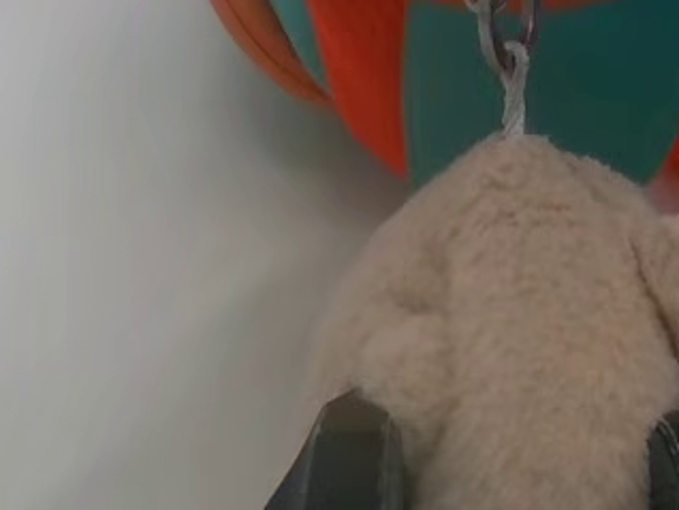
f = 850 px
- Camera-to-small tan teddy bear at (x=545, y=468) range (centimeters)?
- 7.3 cm
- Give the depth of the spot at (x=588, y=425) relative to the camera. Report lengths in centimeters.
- 7.5 cm
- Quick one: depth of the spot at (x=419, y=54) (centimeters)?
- 14.3 cm
